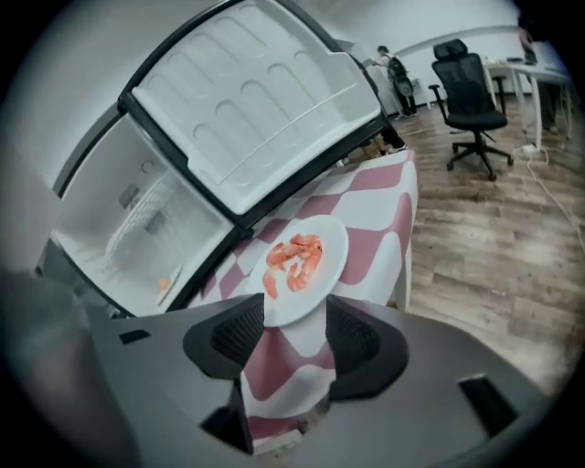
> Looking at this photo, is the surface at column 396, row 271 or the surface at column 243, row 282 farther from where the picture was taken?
The surface at column 243, row 282.
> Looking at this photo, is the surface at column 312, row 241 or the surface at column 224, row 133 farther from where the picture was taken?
The surface at column 224, row 133.
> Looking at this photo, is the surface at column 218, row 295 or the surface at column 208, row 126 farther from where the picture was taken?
The surface at column 218, row 295.
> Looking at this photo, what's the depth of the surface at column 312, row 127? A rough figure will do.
Approx. 0.23 meters.
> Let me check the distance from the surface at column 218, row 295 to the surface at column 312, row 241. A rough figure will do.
Approx. 0.23 meters.
